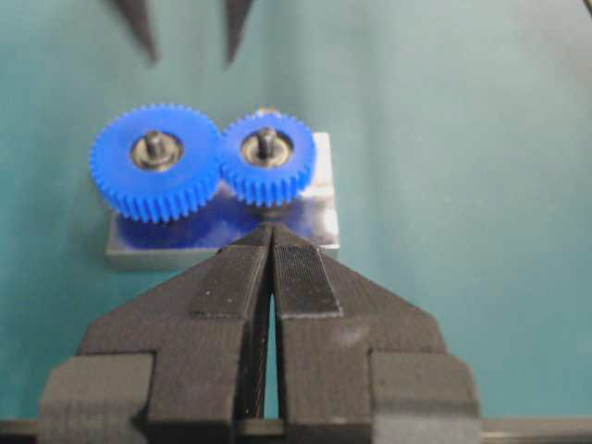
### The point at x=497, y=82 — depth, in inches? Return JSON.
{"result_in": 19.6}

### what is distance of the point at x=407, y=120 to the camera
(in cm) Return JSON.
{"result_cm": 47.3}

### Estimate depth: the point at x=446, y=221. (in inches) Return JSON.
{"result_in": 16.3}

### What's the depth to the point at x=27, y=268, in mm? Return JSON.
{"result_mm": 395}

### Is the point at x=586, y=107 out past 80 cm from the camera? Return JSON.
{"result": false}

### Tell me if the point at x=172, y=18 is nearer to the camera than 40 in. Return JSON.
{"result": true}

